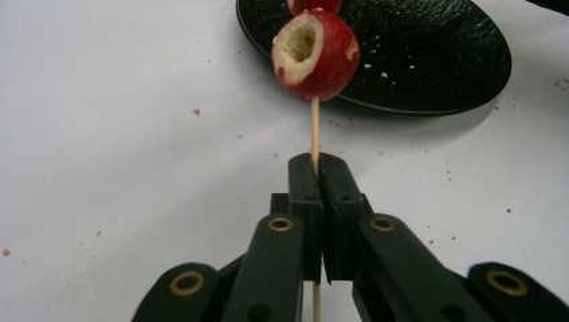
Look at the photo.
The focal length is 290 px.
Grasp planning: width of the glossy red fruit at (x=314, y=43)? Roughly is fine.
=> Around 1 in.
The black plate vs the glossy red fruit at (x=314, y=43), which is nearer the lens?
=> The glossy red fruit.
